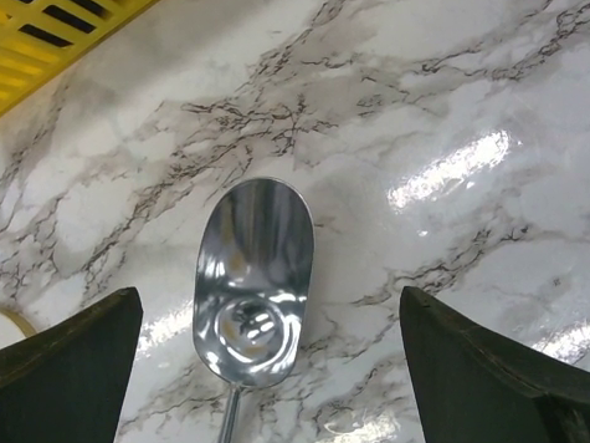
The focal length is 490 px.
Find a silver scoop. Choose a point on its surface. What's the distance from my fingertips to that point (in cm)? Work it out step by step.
Where the fingertips would meet: pixel (267, 300), depth ≈ 14.9 cm
Silver scoop: pixel (254, 271), depth ≈ 24.1 cm
Ahead = object depth − fingertip depth = 24.1 − 14.9 = 9.2 cm
Right of the fingertips ≈ -1.1 cm
Down from the fingertips ≈ -0.2 cm
Straight-line distance = √(ahead² + right² + down²) = √(9.2² + (-1.1)² + (-0.2)²) = 9.3 cm
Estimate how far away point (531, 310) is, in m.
0.25
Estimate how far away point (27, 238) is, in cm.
33.6
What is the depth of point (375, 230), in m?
0.27
